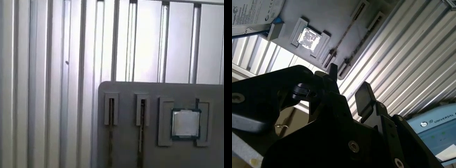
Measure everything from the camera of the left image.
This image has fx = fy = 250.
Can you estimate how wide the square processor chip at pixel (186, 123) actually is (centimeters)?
3.4
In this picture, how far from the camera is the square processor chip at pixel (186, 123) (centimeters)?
29.6
